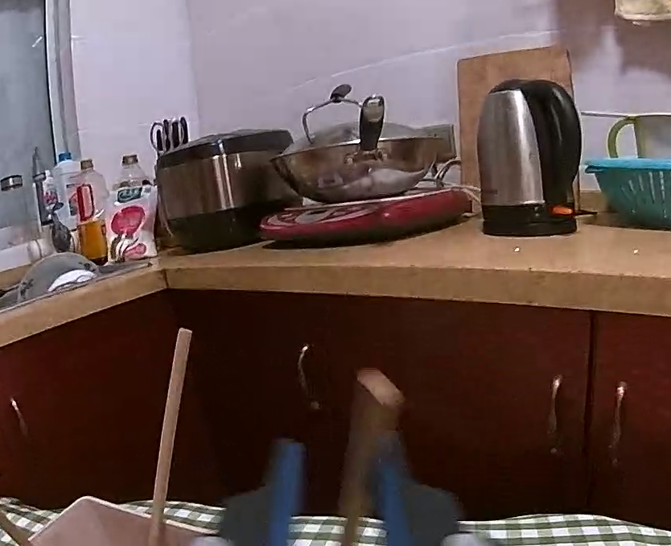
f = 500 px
Estimate, in the real 3D scene, the distance from point 154,85 to point 405,308. Roughly is fine. Reply in plain English. -> A string stretched from point 154,85 to point 405,308 would measure 51 inches.
Judging from the image, how far is point 415,406 from point 126,238? Roughly is fine. Reply in plain English. -> Straight-line distance, point 415,406 to point 126,238: 32 inches.
Which is closer to where the photo was taken from, point 126,238 or point 521,523? Reply in plain English. -> Looking at point 126,238 and point 521,523, what sits nearer the lens is point 521,523.
